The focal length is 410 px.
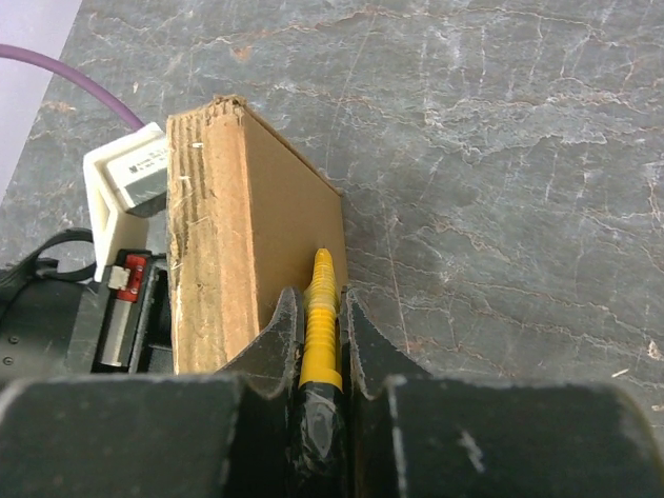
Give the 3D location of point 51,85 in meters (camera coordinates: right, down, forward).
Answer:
(-0.313, -0.182, 0.451)

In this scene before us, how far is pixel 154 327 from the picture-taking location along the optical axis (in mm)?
181

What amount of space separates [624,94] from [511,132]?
54mm

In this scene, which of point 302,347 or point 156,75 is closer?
point 302,347

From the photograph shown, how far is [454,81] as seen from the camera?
24.6cm

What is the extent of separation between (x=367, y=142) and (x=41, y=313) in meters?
0.200

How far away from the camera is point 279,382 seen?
0.236 ft

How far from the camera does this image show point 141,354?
0.571 feet

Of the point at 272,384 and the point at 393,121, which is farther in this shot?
the point at 393,121

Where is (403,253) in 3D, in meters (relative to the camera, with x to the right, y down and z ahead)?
(0.043, 0.003, 0.248)

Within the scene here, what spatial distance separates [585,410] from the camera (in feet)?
0.108

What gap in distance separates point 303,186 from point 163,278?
0.263ft

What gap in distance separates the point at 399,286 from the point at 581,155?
0.119 m

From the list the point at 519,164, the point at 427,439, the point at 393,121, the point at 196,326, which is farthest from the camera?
the point at 393,121

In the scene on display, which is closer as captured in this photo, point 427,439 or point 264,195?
point 427,439

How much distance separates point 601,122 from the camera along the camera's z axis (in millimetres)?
209

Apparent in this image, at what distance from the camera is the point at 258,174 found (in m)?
0.164

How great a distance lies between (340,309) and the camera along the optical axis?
12.9 cm

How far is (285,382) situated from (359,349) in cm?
2.5

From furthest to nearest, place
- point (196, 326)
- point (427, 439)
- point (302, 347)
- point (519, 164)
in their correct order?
point (519, 164)
point (196, 326)
point (302, 347)
point (427, 439)

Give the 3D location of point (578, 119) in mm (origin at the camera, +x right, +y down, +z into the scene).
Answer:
(129, -68, 214)

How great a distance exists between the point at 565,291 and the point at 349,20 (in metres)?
0.223

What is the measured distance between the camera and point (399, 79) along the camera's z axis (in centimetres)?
26.2
